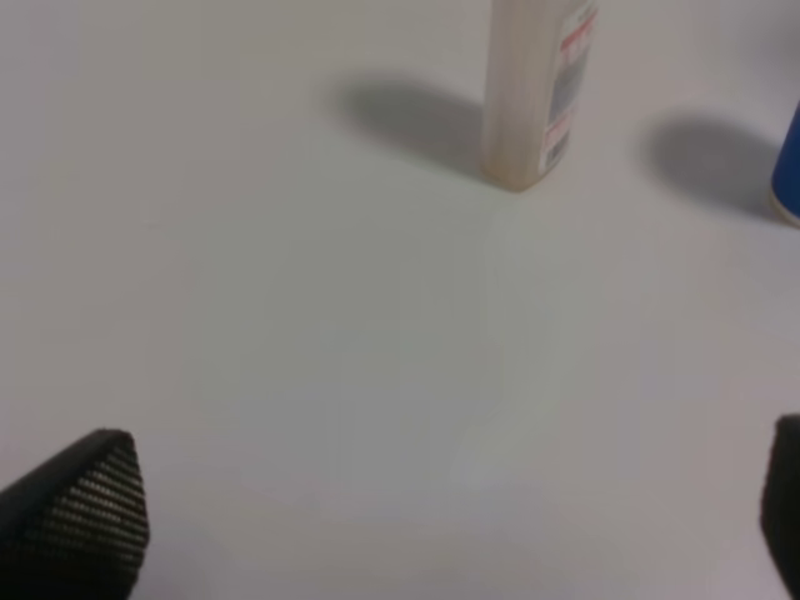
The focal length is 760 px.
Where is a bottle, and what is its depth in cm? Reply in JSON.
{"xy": [539, 86], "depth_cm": 39.1}
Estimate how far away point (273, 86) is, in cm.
51.0
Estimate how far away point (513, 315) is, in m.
0.390
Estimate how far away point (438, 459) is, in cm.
33.7
